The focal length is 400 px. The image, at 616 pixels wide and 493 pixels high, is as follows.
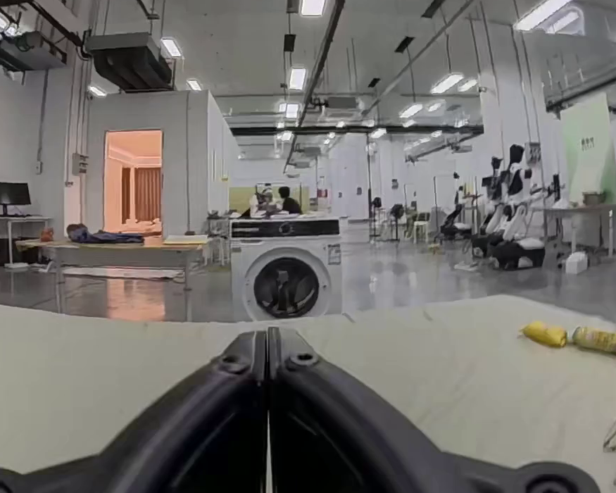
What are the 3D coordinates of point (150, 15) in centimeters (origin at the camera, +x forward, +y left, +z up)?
(723.4, 345.0, 493.4)

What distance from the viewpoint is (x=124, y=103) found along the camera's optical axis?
6.630 meters

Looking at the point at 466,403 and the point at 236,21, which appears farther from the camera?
the point at 236,21

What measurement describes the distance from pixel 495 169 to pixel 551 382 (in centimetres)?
592.6

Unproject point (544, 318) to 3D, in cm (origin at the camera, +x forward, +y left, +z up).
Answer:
(99.9, -65.3, -22.7)

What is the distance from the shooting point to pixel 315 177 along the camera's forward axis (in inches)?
332.06

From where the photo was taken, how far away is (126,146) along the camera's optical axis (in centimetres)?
705.4

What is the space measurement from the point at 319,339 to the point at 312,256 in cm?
116.5

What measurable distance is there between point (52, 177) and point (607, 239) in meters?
8.745

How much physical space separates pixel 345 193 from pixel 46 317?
7.474 metres

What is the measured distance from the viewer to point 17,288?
3.891 m

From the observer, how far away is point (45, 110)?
5.753 meters

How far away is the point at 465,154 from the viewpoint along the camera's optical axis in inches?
329.12

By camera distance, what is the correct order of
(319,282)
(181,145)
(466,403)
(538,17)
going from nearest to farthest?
1. (466,403)
2. (319,282)
3. (538,17)
4. (181,145)

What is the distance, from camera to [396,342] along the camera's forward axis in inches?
37.53

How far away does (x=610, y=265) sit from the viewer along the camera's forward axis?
3.988m

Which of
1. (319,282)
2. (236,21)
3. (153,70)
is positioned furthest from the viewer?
(236,21)

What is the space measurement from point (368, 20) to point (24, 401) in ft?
31.533

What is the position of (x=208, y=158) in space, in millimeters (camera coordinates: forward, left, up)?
(6923, 1802, 1563)

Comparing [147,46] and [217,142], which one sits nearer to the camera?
[147,46]

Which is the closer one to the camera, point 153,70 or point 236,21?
point 153,70

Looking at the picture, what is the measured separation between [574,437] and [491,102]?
7694mm

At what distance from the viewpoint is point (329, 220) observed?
2.176m
